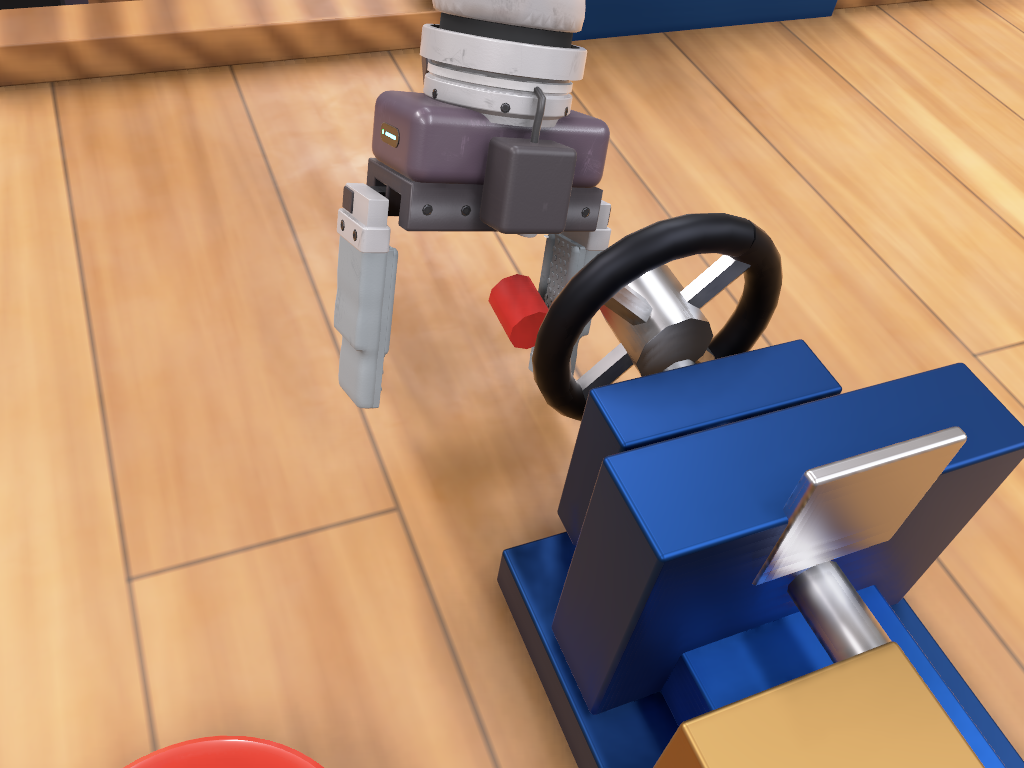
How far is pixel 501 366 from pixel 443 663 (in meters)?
0.174

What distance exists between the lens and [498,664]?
0.386m

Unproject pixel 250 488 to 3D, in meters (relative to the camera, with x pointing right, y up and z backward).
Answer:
(-0.123, -0.049, -0.430)

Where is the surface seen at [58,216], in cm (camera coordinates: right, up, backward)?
(-26.7, 9.9, -54.1)

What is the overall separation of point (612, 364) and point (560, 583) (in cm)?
9.5

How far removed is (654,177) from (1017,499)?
1.005ft

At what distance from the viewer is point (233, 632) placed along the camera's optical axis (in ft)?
1.254

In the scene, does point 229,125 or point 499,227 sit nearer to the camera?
point 499,227

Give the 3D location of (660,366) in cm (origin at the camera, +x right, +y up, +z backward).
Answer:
(6.2, 0.7, -38.6)

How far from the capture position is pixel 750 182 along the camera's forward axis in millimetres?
648

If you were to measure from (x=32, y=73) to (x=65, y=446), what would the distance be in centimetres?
32.5

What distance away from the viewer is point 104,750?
0.346 meters

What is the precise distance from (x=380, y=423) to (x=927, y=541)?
25.6cm

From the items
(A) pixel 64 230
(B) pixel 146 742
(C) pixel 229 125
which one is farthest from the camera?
(C) pixel 229 125

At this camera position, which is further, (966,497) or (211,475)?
(211,475)

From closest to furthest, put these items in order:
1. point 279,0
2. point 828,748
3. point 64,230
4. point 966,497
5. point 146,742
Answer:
point 828,748 < point 966,497 < point 146,742 < point 64,230 < point 279,0

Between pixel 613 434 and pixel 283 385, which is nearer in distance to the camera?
pixel 613 434

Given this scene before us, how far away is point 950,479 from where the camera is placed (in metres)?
0.308

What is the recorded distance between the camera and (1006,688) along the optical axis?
406 millimetres

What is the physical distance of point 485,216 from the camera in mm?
382

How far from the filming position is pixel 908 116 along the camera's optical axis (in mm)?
736

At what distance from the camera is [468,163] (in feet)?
1.231

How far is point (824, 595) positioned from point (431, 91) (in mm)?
248
